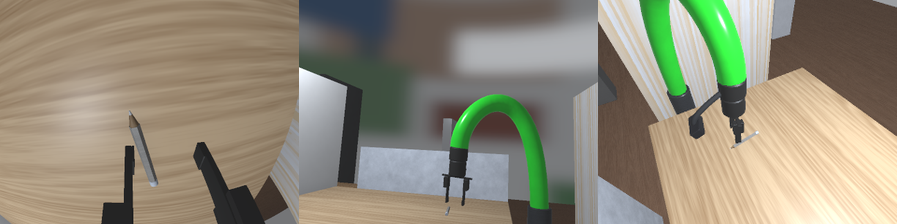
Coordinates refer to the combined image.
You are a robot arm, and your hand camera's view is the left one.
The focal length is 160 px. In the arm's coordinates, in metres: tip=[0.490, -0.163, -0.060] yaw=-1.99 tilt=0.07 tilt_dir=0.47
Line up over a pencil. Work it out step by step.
Pencil: at (142, 149)
Spot straight below the gripper: (162, 134)
Gap right in the image ≈ -0.020 m
Gap up in the image ≈ -0.011 m
Image right, in the arm's axes = (cos(yaw), sin(yaw)) = (cos(-1.99), sin(-1.99)) = (-0.407, -0.913)
Image up, in the arm's axes = (-sin(yaw), cos(yaw)) = (0.913, -0.407)
Move = gap right * image right + gap up * image up = -0.020 * (-0.407, -0.913) + (-0.011) * (0.913, -0.407) = (-0.002, 0.023) m
New position = tip + move = (0.490, -0.163) + (-0.002, 0.023) = (0.488, -0.140) m
Length of the move = sqrt((-0.002)^2 + 0.023^2) = 0.023 m
Lined up before the move (within 0.02 m)? 0.023 >= 0.02, so no
